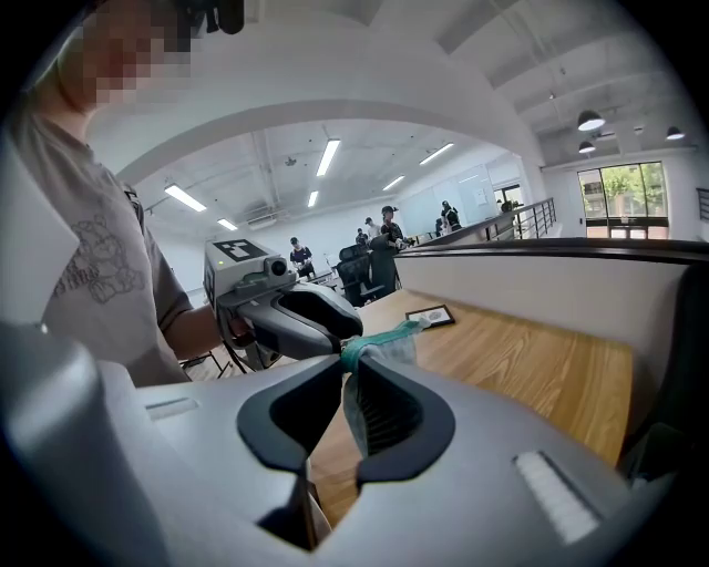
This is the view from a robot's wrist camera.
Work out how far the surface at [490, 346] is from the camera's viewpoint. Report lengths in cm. 42.9cm
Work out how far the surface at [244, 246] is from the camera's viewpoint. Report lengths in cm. 19.2cm
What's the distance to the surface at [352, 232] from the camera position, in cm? 553.9cm
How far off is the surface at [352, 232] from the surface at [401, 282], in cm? 460.9cm
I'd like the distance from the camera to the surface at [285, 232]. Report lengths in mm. 5119mm
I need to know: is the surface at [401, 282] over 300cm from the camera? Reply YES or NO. NO
